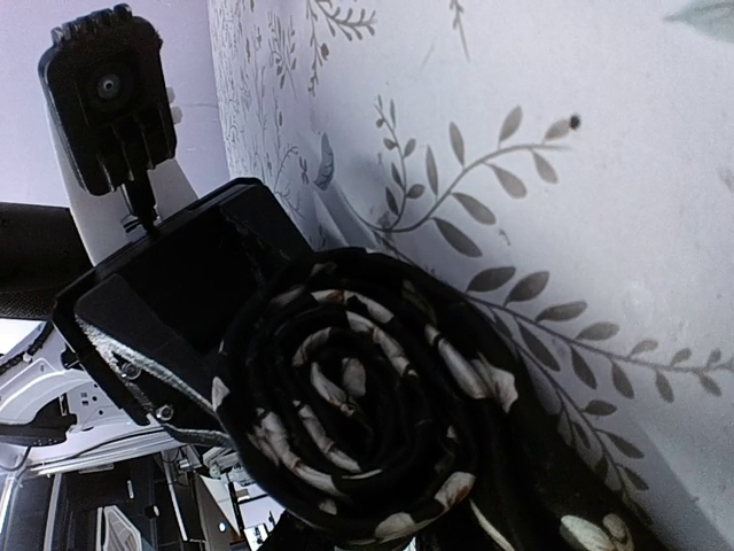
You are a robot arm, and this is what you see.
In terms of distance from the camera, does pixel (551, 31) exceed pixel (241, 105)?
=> no
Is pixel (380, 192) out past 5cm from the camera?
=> yes
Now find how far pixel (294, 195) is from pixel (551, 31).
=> about 15.2cm
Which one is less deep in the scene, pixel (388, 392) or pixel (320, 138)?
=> pixel (388, 392)
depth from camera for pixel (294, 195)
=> about 17.7cm
